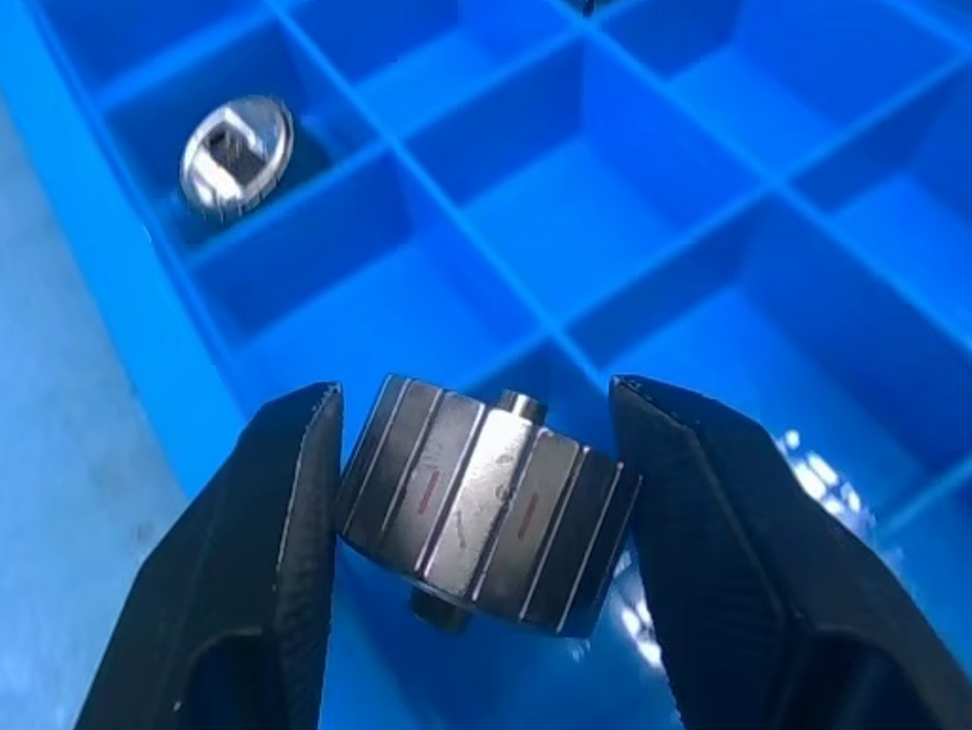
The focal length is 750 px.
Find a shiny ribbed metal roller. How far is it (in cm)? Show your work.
Position in the image: (492, 509)
Endpoints: (349, 463), (618, 559)
Span in the image = √((618 − 349)² + (559 − 463)²) = 286 px
True span ≈ 3.4 cm
Distance = focal length × true span ÷ span in the image = 750 × 3.4 ÷ 286 = 8.9 cm
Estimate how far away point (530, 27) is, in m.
0.178
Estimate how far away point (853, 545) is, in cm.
6.2
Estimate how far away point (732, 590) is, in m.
0.064
